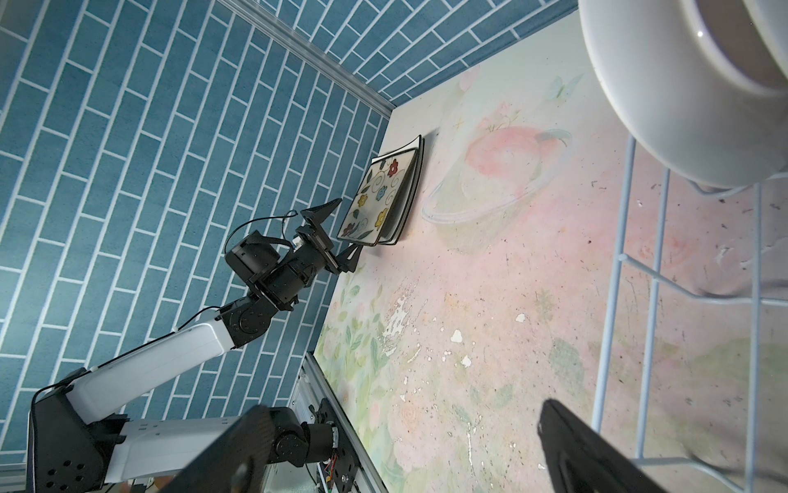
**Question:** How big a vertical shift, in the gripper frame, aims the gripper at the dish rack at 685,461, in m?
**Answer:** down by 0.126 m

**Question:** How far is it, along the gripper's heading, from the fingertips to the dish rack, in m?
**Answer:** approximately 0.056 m

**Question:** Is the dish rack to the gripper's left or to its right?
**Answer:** right

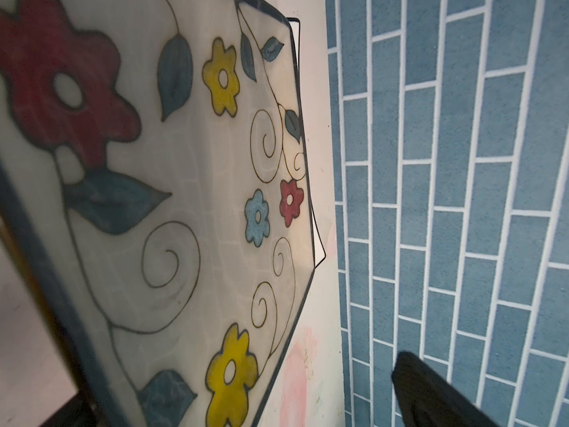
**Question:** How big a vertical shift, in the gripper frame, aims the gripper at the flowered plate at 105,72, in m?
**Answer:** up by 0.085 m

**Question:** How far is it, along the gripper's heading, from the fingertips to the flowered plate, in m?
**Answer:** approximately 0.034 m

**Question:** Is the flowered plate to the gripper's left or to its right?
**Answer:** left

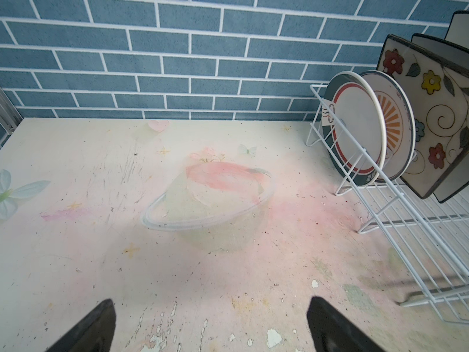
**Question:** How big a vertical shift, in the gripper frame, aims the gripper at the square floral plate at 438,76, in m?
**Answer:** up by 0.095 m

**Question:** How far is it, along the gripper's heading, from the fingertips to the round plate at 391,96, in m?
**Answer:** approximately 0.261 m

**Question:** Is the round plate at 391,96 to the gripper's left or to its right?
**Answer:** right

